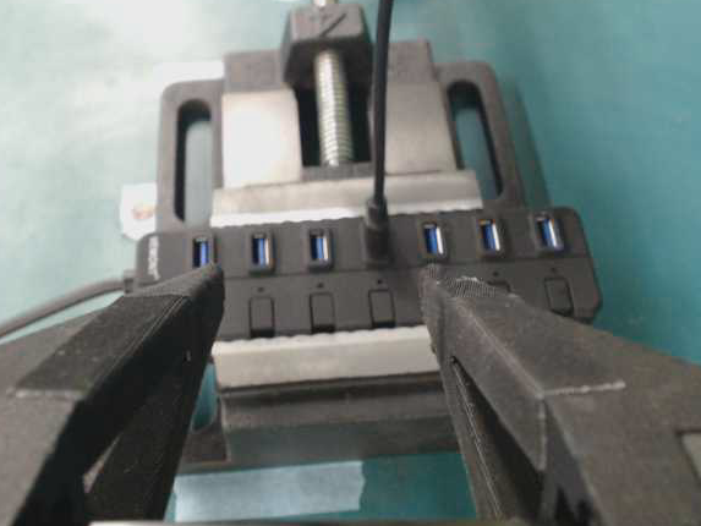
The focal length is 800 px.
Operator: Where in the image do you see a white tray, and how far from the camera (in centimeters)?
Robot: No white tray visible.
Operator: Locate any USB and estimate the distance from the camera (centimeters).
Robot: x=378, y=224, 26.8 cm
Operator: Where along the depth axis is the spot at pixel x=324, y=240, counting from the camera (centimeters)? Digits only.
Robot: 28.6
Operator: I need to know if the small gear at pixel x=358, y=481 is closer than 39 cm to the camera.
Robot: Small gear not found.
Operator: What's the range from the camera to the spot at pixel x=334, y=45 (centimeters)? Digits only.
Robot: 34.4
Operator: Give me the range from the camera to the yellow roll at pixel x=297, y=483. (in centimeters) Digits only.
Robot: No yellow roll in this image.
